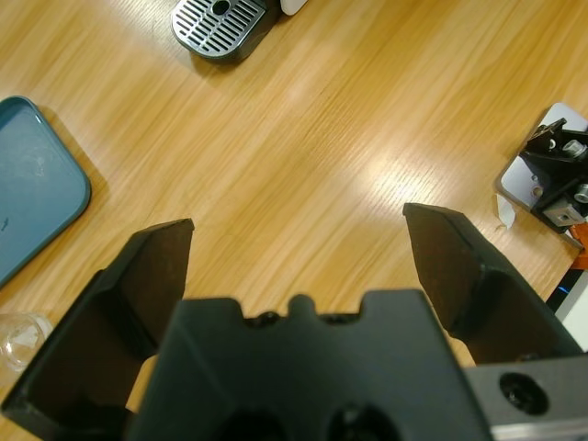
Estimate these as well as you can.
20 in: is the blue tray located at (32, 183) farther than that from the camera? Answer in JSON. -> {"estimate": false}
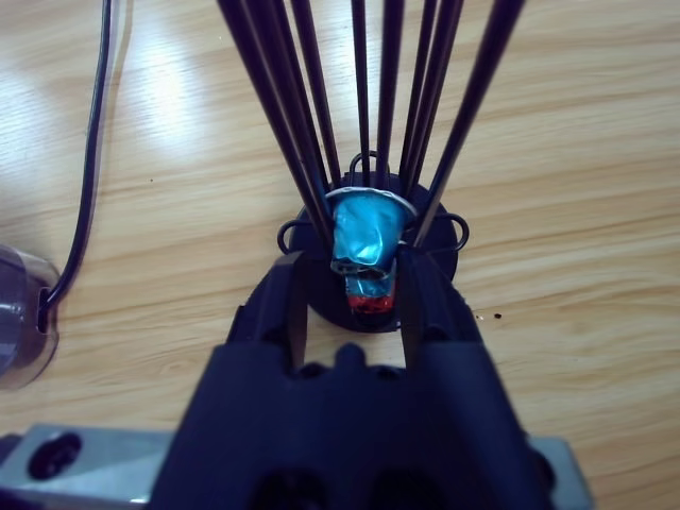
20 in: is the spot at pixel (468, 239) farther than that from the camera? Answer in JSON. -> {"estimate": false}
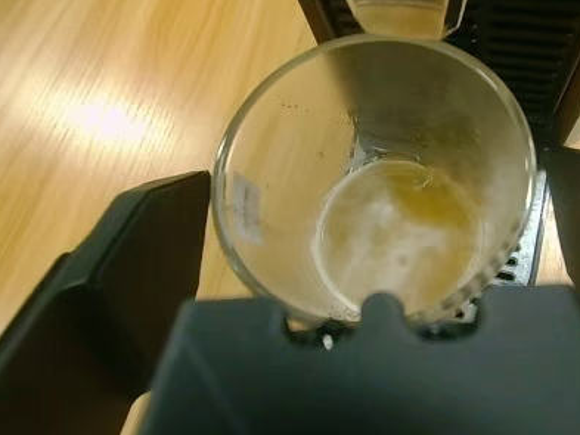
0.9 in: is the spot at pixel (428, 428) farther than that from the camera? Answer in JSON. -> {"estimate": true}
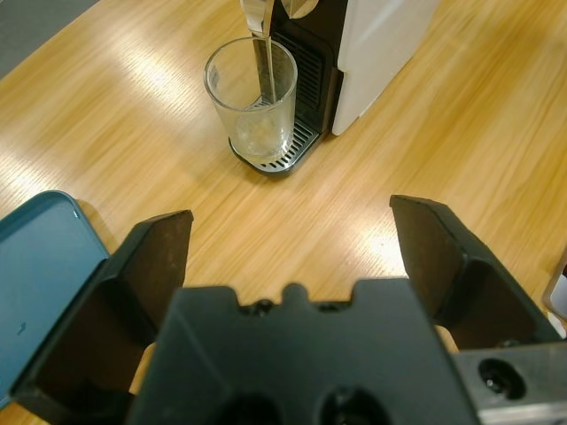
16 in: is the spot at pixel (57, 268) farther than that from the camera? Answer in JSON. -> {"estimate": false}
